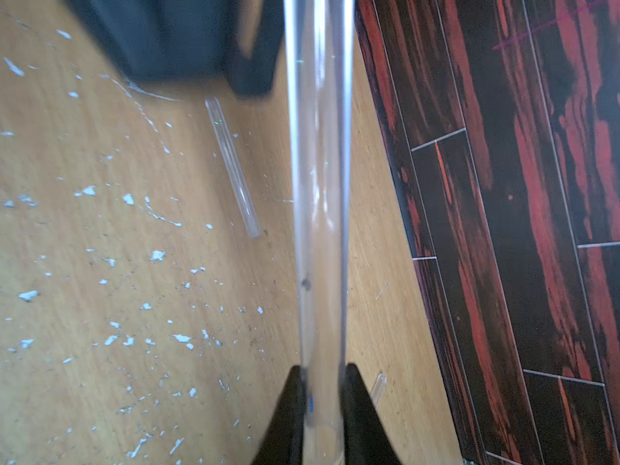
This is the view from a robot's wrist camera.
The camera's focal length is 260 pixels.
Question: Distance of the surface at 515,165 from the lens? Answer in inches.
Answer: Approx. 16.8 in.

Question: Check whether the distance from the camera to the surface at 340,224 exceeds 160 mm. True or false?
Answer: False.

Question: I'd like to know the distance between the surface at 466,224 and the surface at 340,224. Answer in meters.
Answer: Approx. 0.524 m.

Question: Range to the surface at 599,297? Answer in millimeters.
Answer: Approx. 394 mm.

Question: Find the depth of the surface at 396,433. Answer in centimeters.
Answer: Approx. 45.1 cm.

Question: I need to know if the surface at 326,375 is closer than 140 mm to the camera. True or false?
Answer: True.

